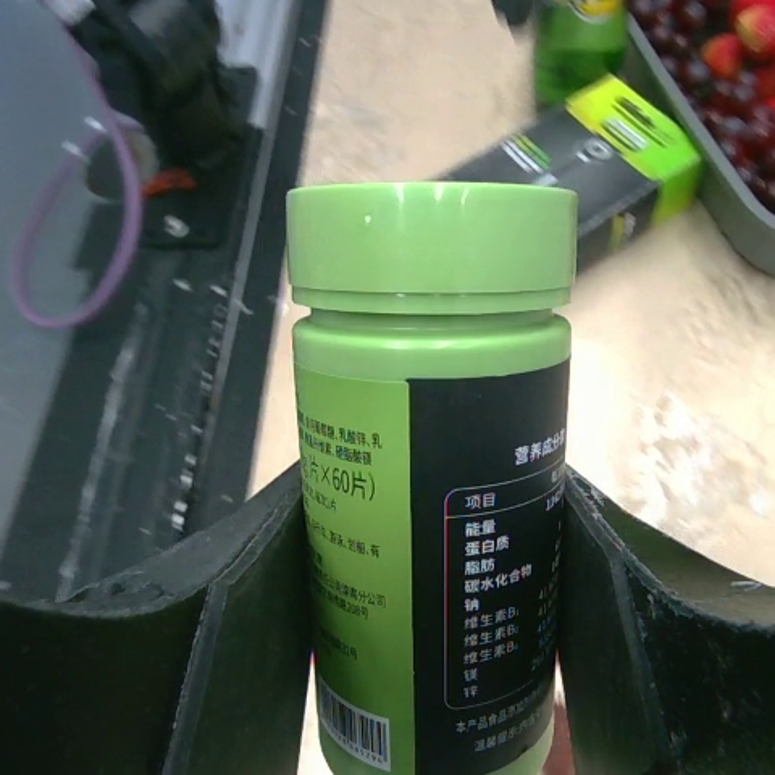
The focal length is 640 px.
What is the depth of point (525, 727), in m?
0.115
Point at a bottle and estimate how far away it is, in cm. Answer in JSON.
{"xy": [431, 346], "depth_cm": 9.0}
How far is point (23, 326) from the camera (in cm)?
46.4
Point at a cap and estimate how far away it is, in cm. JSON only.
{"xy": [406, 249], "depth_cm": 8.7}
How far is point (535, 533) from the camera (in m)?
0.105
